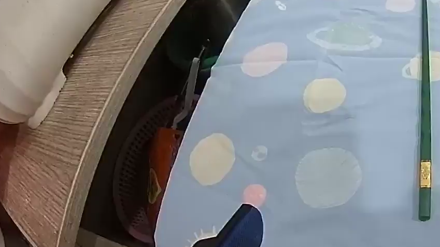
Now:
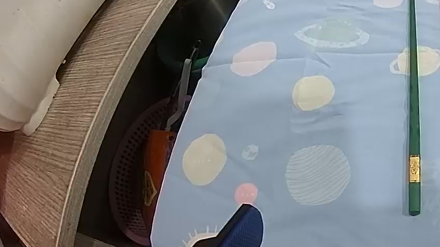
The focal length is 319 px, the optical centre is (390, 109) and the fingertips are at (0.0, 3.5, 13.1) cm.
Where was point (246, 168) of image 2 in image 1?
[255, 168]
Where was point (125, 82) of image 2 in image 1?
[133, 79]
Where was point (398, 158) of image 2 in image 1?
[409, 163]
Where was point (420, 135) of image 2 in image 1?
[431, 141]
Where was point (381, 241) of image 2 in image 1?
[389, 245]
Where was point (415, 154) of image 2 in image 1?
[426, 159]
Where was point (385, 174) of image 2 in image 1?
[395, 179]
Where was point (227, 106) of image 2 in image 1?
[236, 107]
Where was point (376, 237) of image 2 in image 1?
[384, 241]
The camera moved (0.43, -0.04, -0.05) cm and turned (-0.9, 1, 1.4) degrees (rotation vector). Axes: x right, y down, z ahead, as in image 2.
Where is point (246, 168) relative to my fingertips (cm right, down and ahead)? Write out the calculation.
Match in image 1: (255, 168)
Lens distortion: too large to triangulate
Depth by eye: about 22.2 cm
Right of the camera: about -10.9 cm
Down from the camera: about 4.4 cm
From the fingertips = (right, down, depth) - fingertips = (-10.9, 4.4, 22.2) - (0.0, 3.5, 13.1) = (-10.9, 0.9, 9.1) cm
Is that point where the fingertips would close? no
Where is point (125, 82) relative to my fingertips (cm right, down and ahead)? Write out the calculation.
Match in image 1: (133, 79)
Lens distortion: too large to triangulate
Depth by eye: about 21.8 cm
Right of the camera: about -24.4 cm
Down from the camera: about -2.5 cm
From the fingertips = (right, down, depth) - fingertips = (-24.4, -2.5, 21.8) - (0.0, 3.5, 13.1) = (-24.4, -6.0, 8.7) cm
Is that point where the fingertips would close? no
